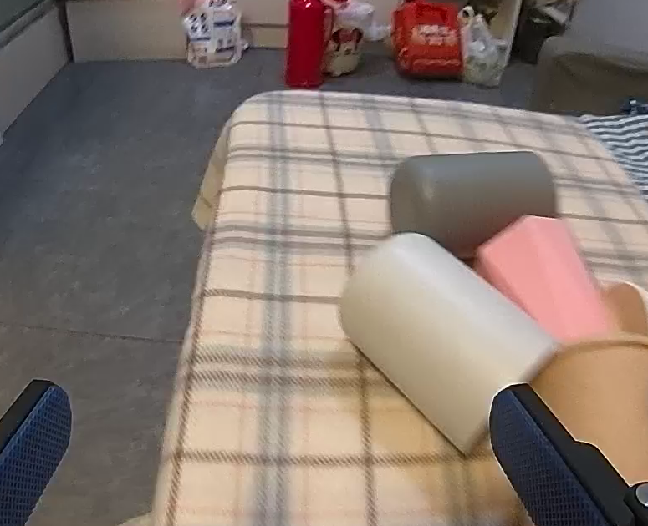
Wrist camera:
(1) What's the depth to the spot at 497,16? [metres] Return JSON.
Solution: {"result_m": 1.880}
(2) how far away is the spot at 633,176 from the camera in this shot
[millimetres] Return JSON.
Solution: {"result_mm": 807}
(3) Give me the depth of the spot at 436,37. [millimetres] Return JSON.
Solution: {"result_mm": 1647}
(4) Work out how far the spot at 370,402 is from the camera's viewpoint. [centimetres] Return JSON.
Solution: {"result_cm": 26.7}
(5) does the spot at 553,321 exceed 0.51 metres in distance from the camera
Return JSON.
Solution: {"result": false}
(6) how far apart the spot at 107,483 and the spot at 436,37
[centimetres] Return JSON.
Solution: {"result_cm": 164.5}
